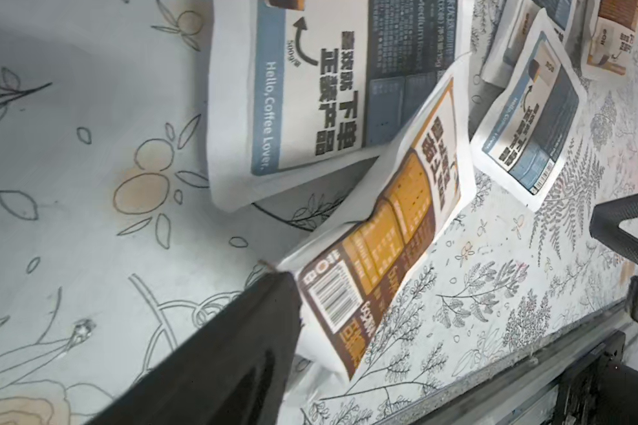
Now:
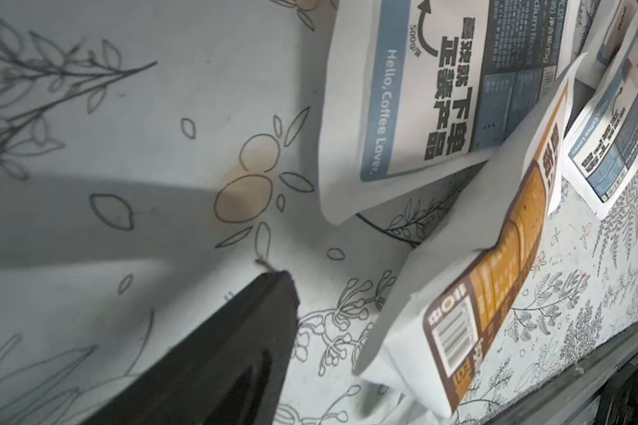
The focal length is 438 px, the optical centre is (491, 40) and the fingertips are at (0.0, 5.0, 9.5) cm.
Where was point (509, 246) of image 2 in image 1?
[383, 219]
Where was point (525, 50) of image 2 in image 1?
[413, 56]
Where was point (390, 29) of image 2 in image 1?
[267, 45]
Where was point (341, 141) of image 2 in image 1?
[228, 141]
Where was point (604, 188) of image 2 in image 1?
[531, 180]
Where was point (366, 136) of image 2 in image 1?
[254, 136]
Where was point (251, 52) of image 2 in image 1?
[138, 71]
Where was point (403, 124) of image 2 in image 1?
[289, 124]
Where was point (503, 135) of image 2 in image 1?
[395, 131]
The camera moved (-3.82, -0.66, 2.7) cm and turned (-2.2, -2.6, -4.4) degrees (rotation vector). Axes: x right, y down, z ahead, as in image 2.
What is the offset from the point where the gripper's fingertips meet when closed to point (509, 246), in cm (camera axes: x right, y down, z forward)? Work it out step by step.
Same point in image 1: (383, 219)
Lens distortion: small
Corrected for the turn = (383, 219) rotated by (2.2, 2.6, 4.4) degrees = (393, 190)
Parallax in x = 393 - 509 = -116 px
Pixels from centre = 393 - 491 = -98 px
Depth = (focal length * move right - pixels from centre * move ahead) / parallax = (438 * (-3.82) - (-98) * 2.7) / (-116) = (-1673.16 - (-264.6)) / (-116) = -1408.56 / (-116) = 12.1 cm
Right of the camera ~ 0.5 cm
Down from the camera ~ 5.4 cm
From the fingertips = (right, down, depth) - fingertips = (0.5, 5.4, 12.1) - (0.0, 5.0, 9.5) = (0.5, 0.4, 2.6) cm
Would the fingertips close on that exact spot? no
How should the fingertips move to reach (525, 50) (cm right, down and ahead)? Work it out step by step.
Same point in image 1: (413, 56)
Lens distortion: small
Corrected for the turn = (413, 56) rotated by (2.2, 2.6, 4.4) degrees = (433, 34)
Parallax in x = 433 - 525 = -92 px
Pixels from centre = 433 - 491 = -58 px
Depth = (focal length * move right - pixels from centre * move ahead) / parallax = (438 * (-3.82) - (-58) * 2.7) / (-92) = (-1673.16 - (-156.6)) / (-92) = -1516.56 / (-92) = 16.5 cm
Right of the camera = (x - centre x) * depth / focal length = (525 - 491) * 16.5 / 438 = 1.3 cm
Down from the camera = (y - centre y) * depth / focal length = (50 - 40) * 16.5 / 438 = 0.4 cm
From the fingertips = (right, down, depth) - fingertips = (1.3, 0.4, 16.5) - (0.0, 5.0, 9.5) = (1.3, -4.6, 7.0) cm
Would the fingertips close on that exact spot? no
